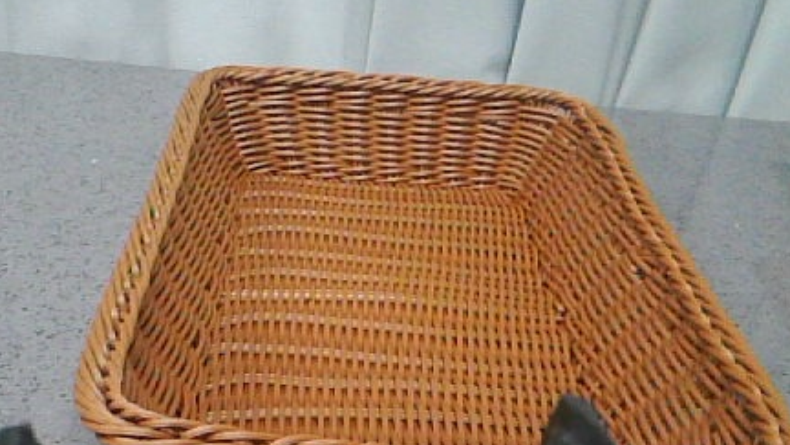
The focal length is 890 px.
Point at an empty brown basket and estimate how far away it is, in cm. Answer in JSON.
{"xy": [425, 290], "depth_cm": 45.8}
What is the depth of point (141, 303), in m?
0.334
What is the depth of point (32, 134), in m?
0.594
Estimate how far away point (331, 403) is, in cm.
37.9
